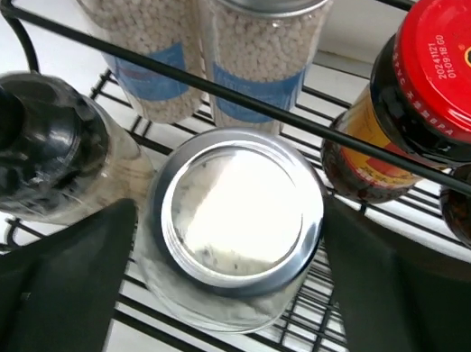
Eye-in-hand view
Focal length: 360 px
Check whether the black-capped bottle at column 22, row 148 sits less than 0.1 m away from the jaw tips. Answer: yes
